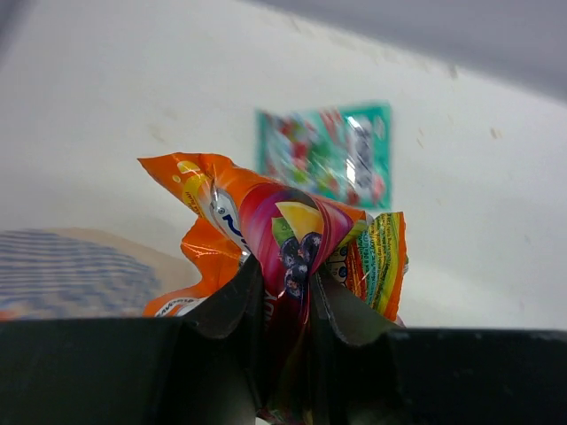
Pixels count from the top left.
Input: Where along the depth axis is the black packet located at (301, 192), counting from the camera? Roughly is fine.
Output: I don't see the black packet anywhere in the frame.
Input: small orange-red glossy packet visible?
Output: Yep.
